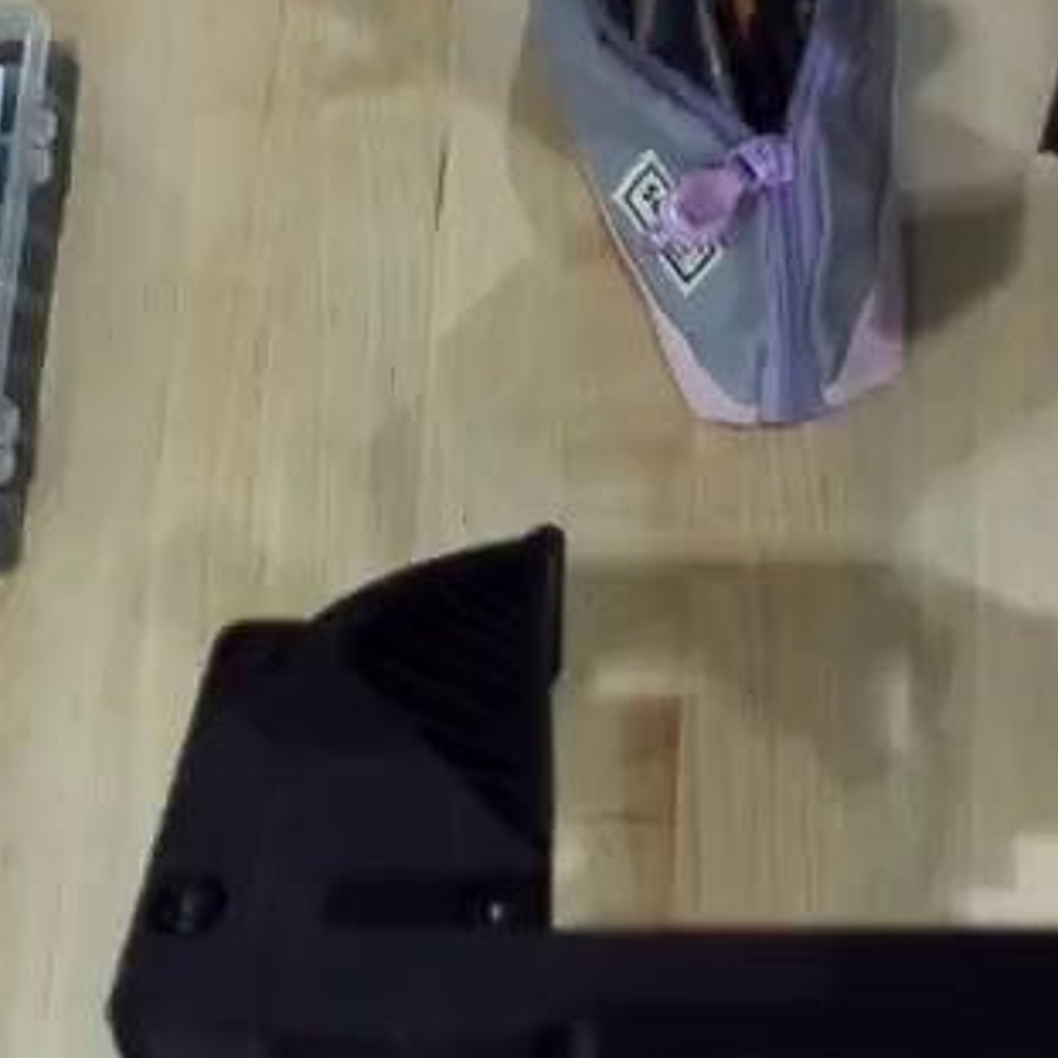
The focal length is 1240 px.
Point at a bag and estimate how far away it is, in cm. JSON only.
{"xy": [753, 216], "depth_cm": 33.4}
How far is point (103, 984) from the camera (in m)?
0.401
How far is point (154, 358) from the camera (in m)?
0.432
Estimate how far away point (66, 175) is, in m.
0.443
